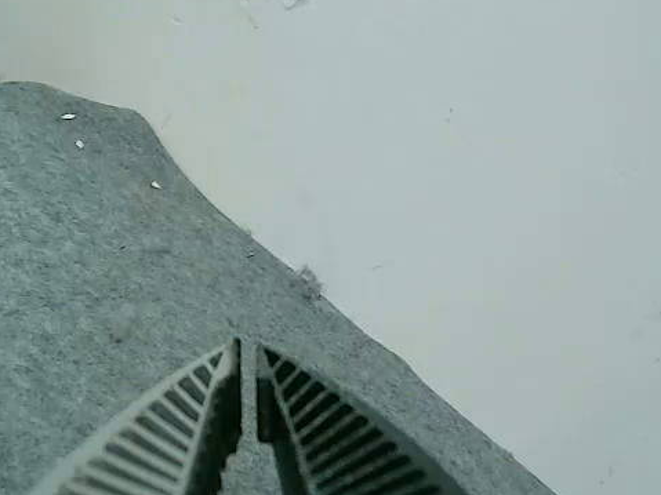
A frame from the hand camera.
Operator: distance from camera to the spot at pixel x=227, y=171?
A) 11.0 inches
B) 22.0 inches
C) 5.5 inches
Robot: B) 22.0 inches
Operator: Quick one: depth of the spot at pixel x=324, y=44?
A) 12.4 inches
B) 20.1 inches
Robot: B) 20.1 inches
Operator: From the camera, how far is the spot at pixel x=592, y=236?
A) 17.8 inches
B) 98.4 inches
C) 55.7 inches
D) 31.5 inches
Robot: A) 17.8 inches
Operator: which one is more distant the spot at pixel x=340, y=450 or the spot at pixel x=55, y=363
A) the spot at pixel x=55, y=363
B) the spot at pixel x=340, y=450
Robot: A) the spot at pixel x=55, y=363
